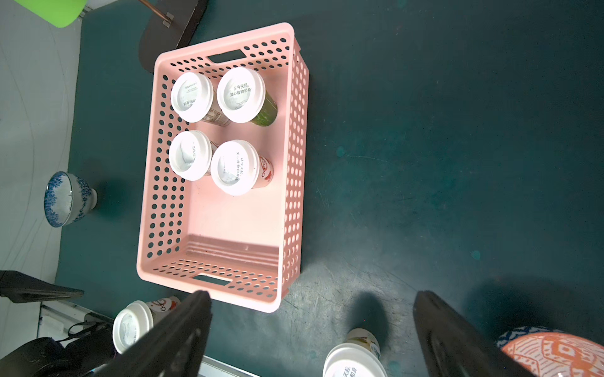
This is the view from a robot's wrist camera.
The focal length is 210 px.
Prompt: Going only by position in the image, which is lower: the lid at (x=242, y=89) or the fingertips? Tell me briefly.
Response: The fingertips are lower in the image.

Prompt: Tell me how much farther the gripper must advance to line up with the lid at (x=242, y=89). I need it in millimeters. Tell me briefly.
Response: Approximately 269 mm.

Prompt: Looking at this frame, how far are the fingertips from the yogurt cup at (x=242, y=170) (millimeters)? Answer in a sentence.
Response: Distance is 226 mm.

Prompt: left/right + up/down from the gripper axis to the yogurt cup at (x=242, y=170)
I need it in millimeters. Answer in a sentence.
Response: The alignment correction needed for the yogurt cup at (x=242, y=170) in the gripper's frame is 93 mm to the left and 26 mm down.

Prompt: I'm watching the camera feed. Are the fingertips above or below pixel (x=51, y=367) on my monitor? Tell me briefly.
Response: The fingertips appear above pixel (x=51, y=367) in the image.

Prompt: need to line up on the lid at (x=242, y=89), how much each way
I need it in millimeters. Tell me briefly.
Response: Just 99 mm to the left and 66 mm up.

